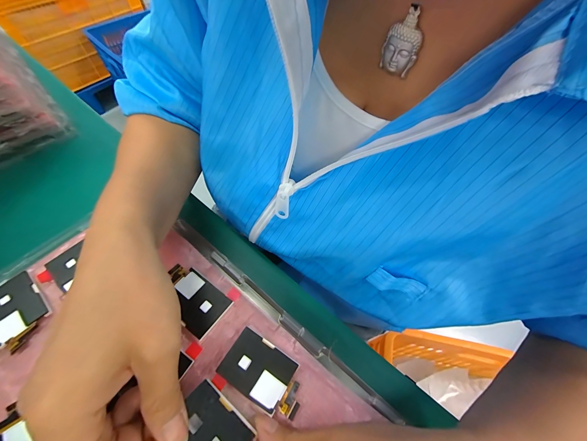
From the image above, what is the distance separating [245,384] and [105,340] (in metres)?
0.093

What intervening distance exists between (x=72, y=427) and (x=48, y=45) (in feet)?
5.156

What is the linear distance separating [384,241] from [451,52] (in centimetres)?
11.8

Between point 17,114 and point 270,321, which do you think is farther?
point 17,114

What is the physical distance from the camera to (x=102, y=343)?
0.117 metres

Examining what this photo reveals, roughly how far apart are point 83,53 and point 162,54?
4.768 feet

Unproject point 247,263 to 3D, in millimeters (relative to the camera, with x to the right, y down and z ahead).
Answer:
(-48, 45, 270)

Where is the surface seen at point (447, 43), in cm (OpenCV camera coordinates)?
(8.1, -9.3, 13.6)

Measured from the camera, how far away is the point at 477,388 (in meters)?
0.647

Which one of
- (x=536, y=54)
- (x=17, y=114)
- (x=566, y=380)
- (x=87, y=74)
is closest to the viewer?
(x=536, y=54)

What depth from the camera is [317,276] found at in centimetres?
23.6

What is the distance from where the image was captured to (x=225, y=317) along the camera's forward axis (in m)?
0.201

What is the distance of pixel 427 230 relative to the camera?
17.2 cm

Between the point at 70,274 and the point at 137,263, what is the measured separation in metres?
0.118

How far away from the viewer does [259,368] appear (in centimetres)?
17.6

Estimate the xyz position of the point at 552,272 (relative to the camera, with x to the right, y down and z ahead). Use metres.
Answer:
(0.142, 0.028, 0.140)

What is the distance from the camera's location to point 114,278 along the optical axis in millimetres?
130

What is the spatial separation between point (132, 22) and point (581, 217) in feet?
5.555

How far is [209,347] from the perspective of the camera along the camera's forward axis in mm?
188

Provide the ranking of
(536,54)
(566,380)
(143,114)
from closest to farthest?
1. (536,54)
2. (566,380)
3. (143,114)

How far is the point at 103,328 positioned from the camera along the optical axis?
12.0 centimetres

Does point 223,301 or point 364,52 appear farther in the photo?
point 223,301

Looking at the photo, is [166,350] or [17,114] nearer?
[166,350]
